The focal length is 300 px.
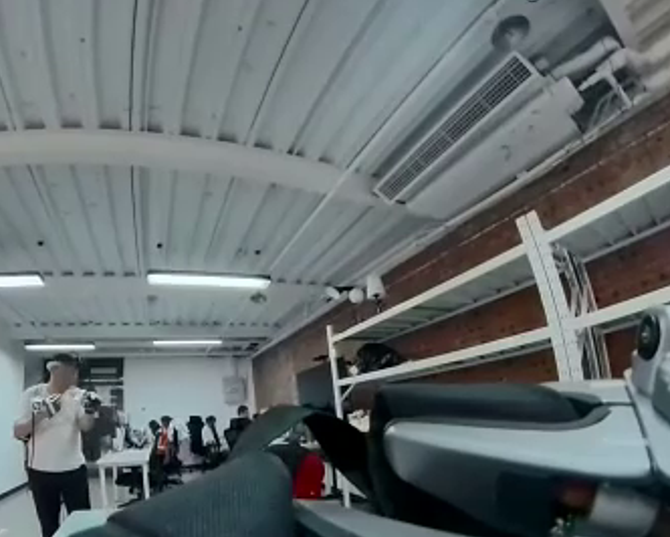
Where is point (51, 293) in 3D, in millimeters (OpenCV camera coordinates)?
(-3536, 108, 2877)

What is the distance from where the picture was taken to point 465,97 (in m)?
1.71

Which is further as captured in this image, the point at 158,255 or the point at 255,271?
the point at 255,271

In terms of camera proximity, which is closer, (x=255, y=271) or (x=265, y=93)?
(x=265, y=93)

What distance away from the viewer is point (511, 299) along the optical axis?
7.140 feet

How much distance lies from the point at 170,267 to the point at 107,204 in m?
1.22

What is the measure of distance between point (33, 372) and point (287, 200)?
534.3 centimetres

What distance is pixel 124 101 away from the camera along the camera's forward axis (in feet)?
4.83

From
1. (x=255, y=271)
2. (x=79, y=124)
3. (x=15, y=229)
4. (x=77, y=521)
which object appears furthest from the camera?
(x=255, y=271)

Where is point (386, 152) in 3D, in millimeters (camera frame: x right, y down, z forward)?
(391, -864, 2349)

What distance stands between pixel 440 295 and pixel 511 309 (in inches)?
23.57

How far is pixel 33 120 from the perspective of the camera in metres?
1.27

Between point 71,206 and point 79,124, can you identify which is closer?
point 79,124

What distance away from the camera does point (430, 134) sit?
1951 millimetres

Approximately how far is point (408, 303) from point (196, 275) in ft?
6.25

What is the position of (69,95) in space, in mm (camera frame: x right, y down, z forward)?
(-1374, -1083, 1285)

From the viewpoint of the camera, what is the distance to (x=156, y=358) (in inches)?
167.50

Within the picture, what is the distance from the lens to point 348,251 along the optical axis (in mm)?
3657

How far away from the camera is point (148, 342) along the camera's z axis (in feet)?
14.06

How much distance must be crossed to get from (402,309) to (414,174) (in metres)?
0.94

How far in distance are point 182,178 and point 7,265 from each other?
2358 millimetres

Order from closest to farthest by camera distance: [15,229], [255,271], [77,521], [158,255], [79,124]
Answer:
[77,521]
[79,124]
[15,229]
[158,255]
[255,271]

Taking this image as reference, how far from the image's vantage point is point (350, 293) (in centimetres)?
286.6
